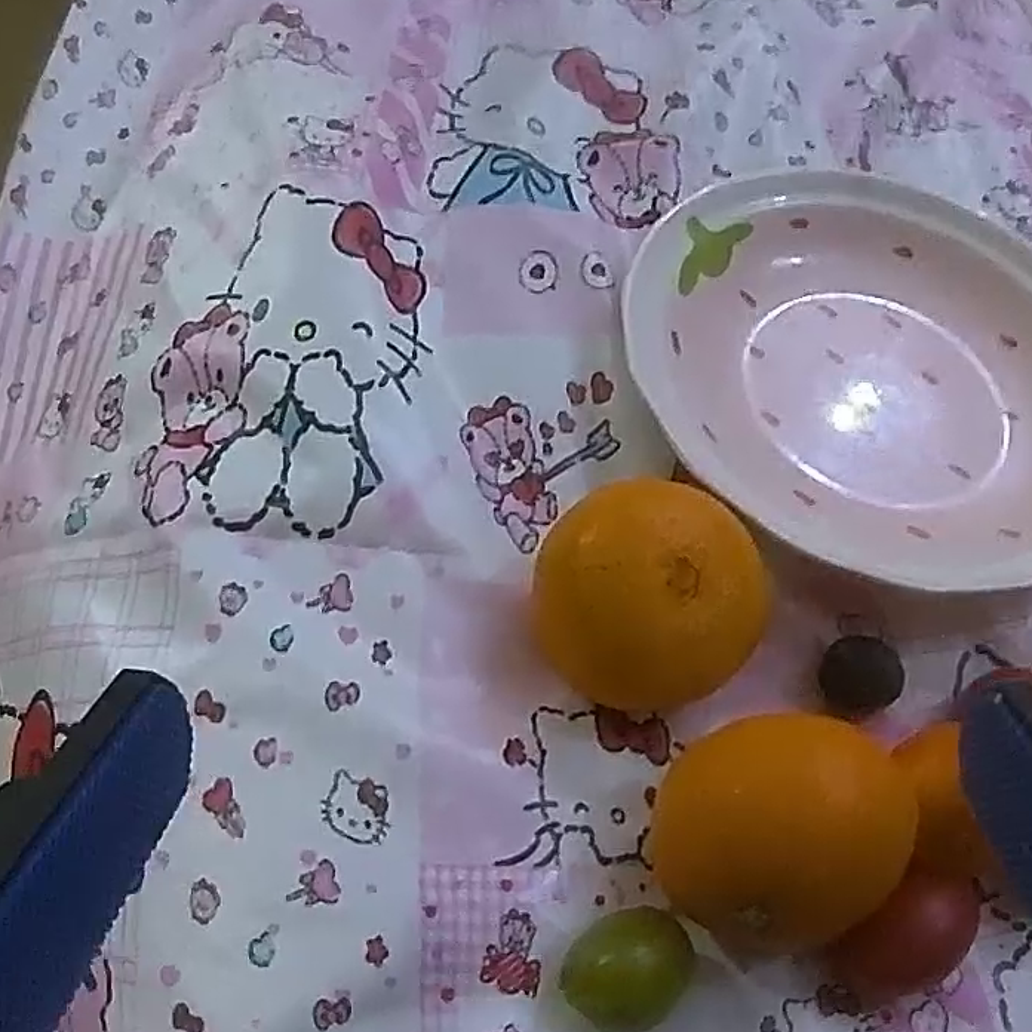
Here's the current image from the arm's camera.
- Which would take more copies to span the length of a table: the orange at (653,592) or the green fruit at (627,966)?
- the green fruit
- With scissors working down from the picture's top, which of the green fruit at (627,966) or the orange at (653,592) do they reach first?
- the orange
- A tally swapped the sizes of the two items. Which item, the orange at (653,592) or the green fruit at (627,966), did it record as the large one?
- the green fruit
